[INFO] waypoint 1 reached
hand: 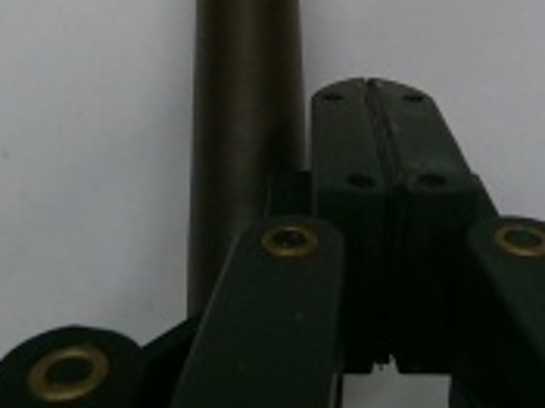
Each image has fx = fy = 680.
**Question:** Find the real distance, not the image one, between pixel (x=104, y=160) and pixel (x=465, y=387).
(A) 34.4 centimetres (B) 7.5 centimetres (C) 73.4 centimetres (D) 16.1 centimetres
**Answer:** B

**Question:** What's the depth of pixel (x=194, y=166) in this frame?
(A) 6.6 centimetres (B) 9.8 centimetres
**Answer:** B

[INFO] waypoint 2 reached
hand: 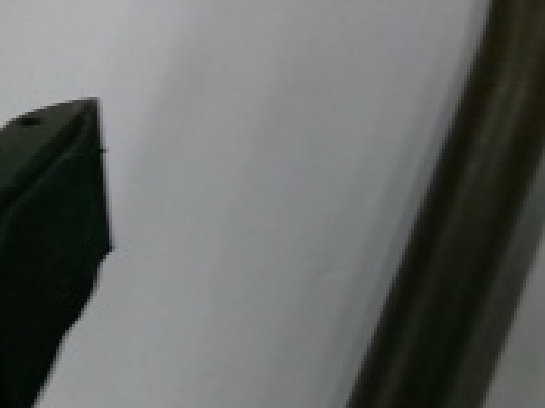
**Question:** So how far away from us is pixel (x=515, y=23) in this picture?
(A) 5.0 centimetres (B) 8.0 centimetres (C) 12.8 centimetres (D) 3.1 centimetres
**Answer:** C

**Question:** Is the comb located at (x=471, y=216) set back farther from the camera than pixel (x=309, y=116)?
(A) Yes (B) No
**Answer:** B

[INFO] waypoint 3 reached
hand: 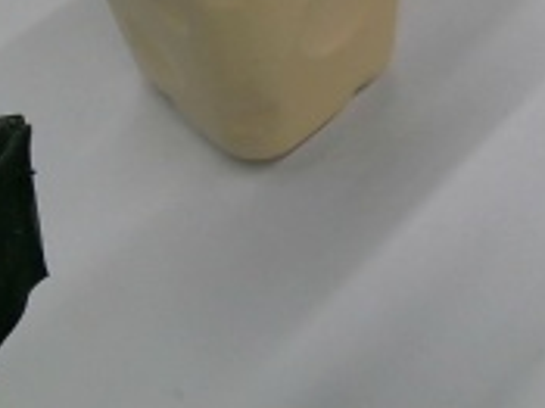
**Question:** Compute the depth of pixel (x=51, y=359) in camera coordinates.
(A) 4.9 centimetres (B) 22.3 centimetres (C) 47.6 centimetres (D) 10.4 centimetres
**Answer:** B

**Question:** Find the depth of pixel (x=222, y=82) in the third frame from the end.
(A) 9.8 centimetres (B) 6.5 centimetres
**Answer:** A

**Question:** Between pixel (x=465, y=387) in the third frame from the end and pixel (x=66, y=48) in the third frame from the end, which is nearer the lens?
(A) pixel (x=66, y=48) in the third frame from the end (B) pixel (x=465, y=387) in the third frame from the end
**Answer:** B

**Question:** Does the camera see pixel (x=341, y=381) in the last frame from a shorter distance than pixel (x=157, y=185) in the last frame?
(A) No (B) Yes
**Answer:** B

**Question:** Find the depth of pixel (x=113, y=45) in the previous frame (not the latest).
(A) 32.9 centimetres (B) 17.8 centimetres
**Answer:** B

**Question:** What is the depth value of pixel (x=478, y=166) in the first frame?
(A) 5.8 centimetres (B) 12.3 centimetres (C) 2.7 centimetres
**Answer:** B

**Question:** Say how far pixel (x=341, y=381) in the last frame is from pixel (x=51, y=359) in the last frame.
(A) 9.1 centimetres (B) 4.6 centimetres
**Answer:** A

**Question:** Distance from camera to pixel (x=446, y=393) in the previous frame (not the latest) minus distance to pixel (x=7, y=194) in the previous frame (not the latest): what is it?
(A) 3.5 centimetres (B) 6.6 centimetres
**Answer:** B

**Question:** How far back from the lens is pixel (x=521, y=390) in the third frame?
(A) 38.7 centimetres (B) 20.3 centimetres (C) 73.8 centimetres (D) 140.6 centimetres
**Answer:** B

